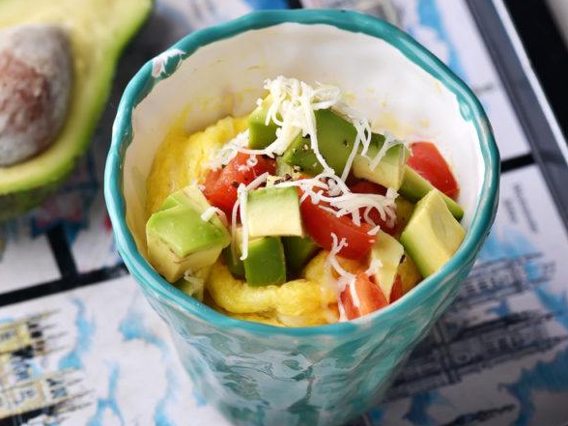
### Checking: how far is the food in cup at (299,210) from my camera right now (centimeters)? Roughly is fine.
It's about 35 cm away.

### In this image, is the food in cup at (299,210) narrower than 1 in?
No.

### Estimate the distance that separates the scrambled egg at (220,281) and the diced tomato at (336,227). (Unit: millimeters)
Roughly 33 mm.

